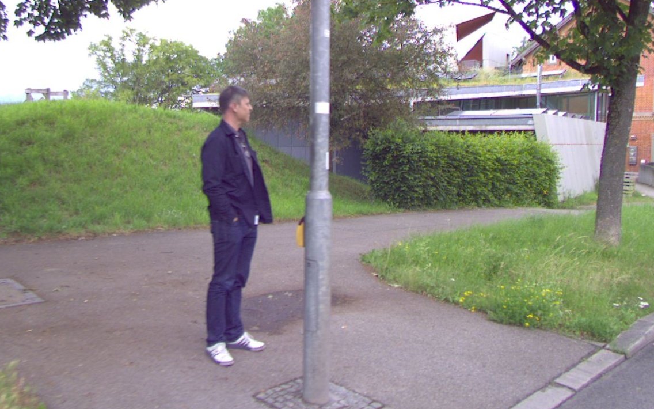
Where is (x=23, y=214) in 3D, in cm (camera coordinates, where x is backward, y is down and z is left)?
(-796, 16, 450)

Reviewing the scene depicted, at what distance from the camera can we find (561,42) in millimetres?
9682

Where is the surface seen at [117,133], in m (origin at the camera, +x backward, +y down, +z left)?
(-11.87, -1.46, 4.55)

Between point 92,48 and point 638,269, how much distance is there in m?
50.2

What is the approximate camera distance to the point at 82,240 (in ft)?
24.2

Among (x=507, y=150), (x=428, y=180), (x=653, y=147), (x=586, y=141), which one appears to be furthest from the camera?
(x=653, y=147)

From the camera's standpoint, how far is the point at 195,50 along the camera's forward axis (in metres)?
54.1

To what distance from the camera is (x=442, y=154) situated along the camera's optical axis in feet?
49.6

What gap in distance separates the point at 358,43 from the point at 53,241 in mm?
9483

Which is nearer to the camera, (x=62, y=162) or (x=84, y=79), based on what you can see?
(x=62, y=162)

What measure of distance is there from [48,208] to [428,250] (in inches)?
223

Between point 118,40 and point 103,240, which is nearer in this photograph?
point 103,240

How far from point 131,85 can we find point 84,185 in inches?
1844

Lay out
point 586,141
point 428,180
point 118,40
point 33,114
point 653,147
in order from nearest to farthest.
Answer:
point 33,114, point 428,180, point 586,141, point 653,147, point 118,40

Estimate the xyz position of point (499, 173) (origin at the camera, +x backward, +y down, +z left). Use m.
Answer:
(-17.53, -0.90, -4.89)

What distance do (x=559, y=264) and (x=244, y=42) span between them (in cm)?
1137

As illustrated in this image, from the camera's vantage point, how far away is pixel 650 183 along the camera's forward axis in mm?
31866

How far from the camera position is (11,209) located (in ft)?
25.7

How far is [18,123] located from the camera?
35.1 feet

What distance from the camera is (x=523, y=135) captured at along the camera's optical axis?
19631 mm

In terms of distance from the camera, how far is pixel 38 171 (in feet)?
31.0

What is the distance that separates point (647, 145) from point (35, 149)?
40.4 meters

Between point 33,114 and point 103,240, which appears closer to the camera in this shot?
point 103,240
